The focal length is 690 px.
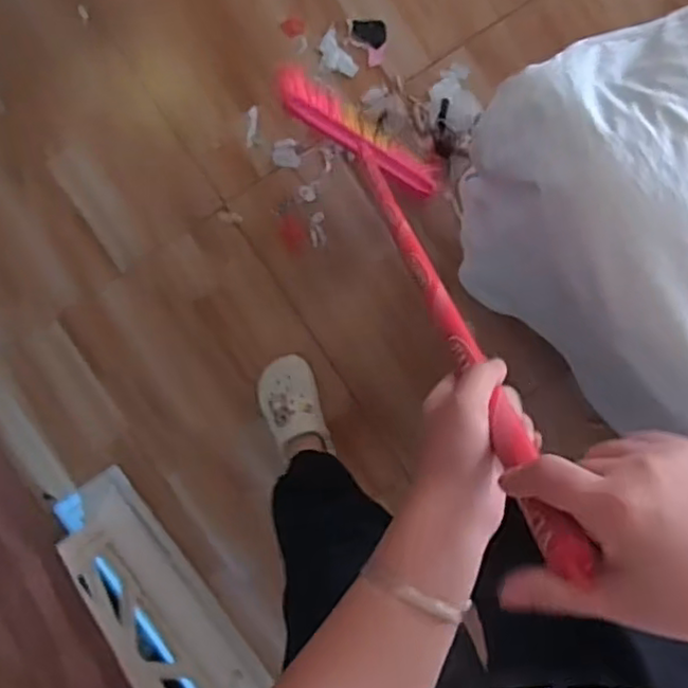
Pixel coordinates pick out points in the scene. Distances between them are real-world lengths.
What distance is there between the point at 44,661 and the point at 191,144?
3.130 ft

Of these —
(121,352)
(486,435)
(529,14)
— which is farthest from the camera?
(121,352)

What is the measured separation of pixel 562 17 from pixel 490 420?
102.7 centimetres

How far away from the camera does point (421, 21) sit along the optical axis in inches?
46.49

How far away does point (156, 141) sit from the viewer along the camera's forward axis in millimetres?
1258

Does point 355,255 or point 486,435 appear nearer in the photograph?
point 486,435

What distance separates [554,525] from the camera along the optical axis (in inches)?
12.81

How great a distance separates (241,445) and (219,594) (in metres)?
0.28

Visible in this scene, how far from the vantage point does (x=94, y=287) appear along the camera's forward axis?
1.28 meters

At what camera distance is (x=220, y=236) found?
126.2cm

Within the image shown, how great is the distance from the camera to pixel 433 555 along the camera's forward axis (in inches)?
15.18

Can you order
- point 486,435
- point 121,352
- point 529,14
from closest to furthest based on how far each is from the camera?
point 486,435 < point 529,14 < point 121,352

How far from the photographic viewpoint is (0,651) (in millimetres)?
470

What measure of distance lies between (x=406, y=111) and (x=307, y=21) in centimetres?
23.6

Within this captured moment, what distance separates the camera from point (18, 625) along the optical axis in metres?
0.48

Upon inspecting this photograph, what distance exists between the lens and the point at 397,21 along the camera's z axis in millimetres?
1184

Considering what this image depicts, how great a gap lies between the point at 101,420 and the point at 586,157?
0.97m

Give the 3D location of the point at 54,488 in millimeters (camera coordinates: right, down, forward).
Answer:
(-529, 263, 1335)

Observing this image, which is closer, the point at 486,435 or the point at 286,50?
the point at 486,435

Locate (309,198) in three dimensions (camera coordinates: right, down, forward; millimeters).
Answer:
(-61, -263, 1237)

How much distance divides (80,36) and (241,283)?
1.679 feet

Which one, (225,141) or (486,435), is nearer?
(486,435)

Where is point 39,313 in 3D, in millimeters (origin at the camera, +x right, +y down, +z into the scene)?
(-543, -57, 1287)
